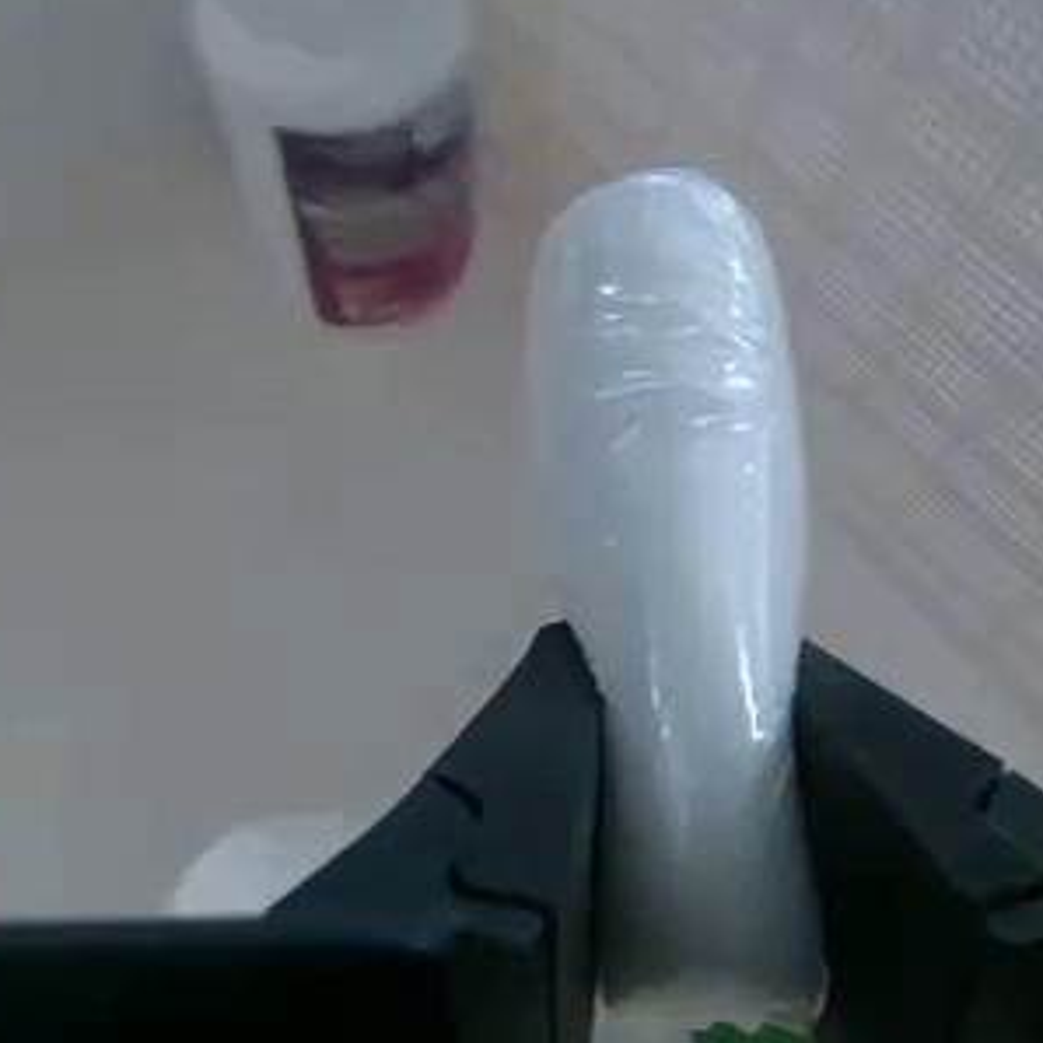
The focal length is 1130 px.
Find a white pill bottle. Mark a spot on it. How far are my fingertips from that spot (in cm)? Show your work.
Where the fingertips would meet: pixel (689, 676), depth: about 10.9 cm
White pill bottle: pixel (341, 92), depth: about 24.0 cm
Ahead = object depth - fingertip depth = 24.0 - 10.9 = 13.1 cm
Right of the fingertips: about -6.1 cm
Down from the fingertips: about -10.2 cm
Straight-line distance = sqrt(ahead^2 + right^2 + down^2) = sqrt(13.1^2 + (-6.1)^2 + (-10.2)^2) = 17.7 cm
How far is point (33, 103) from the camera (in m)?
0.28
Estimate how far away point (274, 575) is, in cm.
29.3
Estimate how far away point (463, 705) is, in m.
0.28
